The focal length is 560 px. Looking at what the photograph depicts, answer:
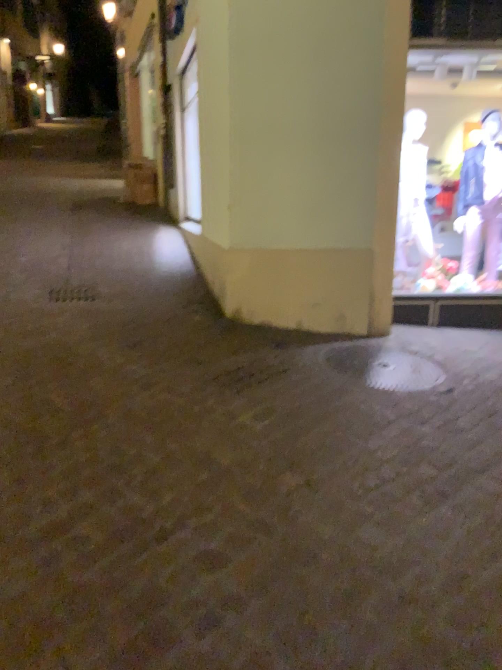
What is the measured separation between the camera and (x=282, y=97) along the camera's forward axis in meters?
3.75

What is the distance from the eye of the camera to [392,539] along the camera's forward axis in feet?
6.31

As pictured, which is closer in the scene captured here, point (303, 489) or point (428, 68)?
point (303, 489)

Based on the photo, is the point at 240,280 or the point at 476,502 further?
the point at 240,280

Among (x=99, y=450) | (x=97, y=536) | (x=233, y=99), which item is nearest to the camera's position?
(x=97, y=536)

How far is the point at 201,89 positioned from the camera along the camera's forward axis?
456 cm

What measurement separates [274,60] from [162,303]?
1911mm

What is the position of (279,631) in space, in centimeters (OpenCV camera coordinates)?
(8, 83, 154)

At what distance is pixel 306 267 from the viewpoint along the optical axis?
4.00m

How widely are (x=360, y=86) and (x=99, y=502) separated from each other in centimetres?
310

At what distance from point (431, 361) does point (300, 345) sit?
0.85m

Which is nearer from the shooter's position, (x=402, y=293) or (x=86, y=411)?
(x=86, y=411)

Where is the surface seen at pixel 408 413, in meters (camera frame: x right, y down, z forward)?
(0.80, 0.44, 2.85)

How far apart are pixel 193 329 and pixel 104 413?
1280 millimetres

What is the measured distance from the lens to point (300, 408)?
2.84 metres

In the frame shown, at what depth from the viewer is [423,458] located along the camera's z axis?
2432 millimetres

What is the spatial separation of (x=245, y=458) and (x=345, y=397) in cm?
83

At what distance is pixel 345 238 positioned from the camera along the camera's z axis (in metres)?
3.98

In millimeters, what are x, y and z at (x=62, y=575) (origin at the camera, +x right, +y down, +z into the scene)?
(-569, 753, 1700)

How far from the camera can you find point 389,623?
5.19 ft

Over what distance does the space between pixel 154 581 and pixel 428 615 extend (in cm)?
81

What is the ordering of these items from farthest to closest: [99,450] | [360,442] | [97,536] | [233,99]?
[233,99] → [360,442] → [99,450] → [97,536]

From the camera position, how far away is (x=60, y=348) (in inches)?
134
